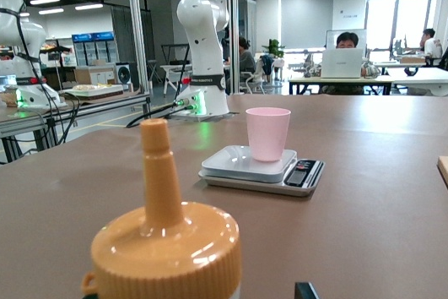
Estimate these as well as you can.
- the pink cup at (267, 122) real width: 6.4 cm
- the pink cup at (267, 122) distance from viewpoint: 53.2 cm
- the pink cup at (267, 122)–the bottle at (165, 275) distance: 45.6 cm
